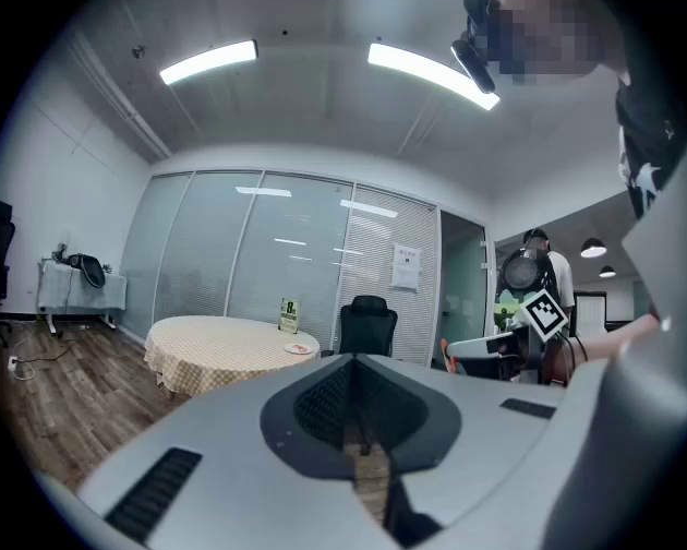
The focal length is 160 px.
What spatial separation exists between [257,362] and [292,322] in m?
0.581

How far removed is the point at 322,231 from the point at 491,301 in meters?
2.396

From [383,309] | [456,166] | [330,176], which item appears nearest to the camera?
[383,309]

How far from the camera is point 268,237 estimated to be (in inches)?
62.39

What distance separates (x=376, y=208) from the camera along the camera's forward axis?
5.856 feet

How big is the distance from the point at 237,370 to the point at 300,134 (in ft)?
8.510

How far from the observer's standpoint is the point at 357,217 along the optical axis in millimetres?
1734

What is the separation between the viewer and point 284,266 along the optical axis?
156.3 cm

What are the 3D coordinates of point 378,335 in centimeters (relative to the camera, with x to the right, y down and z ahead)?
(31.1, 53.5, 137.9)

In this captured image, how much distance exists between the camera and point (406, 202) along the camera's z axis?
186.0 cm

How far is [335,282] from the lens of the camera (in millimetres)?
1604

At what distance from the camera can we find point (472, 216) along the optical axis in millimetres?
1964

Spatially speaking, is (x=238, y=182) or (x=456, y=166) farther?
(x=456, y=166)

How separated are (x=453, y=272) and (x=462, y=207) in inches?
38.67

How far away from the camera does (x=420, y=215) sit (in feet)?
6.086

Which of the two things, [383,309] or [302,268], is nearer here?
[383,309]

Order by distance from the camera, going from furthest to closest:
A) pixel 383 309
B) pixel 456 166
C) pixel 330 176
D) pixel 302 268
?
pixel 456 166 → pixel 330 176 → pixel 302 268 → pixel 383 309

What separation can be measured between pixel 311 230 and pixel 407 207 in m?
1.185

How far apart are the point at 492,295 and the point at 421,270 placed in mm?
1227

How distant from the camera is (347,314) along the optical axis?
4.849ft

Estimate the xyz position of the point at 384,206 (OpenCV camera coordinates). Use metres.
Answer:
(0.474, -0.798, 1.804)

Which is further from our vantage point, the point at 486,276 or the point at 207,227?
the point at 486,276

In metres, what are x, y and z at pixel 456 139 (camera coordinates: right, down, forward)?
(1.878, -2.293, 1.943)
